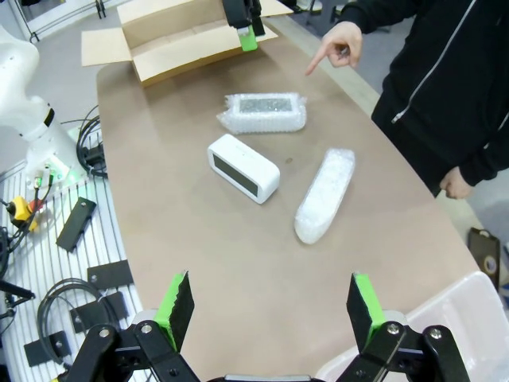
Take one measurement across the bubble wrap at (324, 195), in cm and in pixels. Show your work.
Actual size ~ 5.4 cm
Edge pixels: (309, 187), (340, 203)
Apparent size = sqrt((340 - 309)**2 + (203 - 187)**2) = 35 px
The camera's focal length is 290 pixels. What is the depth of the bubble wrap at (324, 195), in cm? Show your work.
Distance from the camera = focal length * actual size / apparent size = 290 * 5.4 / 35 = 44.7 cm
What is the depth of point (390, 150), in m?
0.583
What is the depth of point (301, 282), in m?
0.454
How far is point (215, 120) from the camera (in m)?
0.629
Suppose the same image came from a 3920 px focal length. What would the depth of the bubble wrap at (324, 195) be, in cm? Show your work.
Distance from the camera = focal length * actual size / apparent size = 3920 * 5.4 / 35 = 604.8 cm
